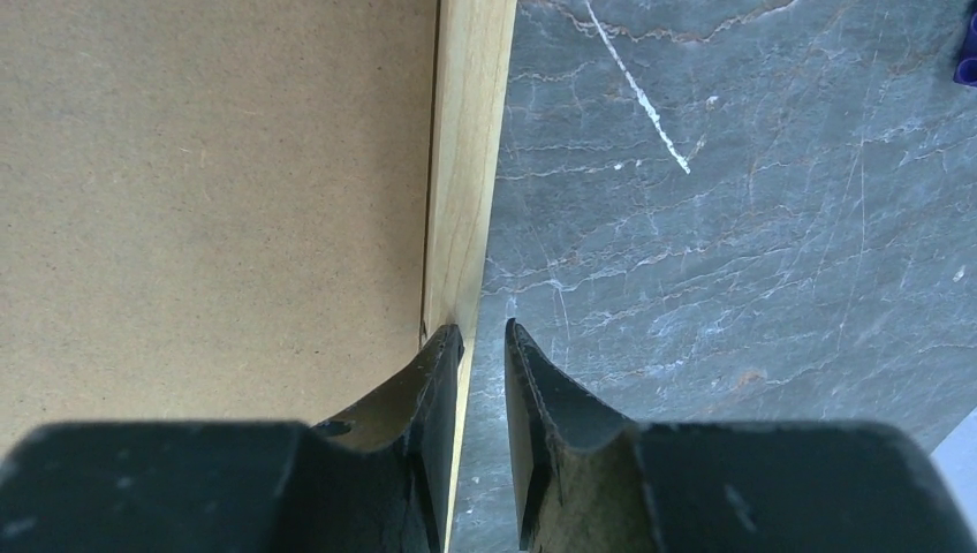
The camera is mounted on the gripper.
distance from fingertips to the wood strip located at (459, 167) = 5.0 cm.
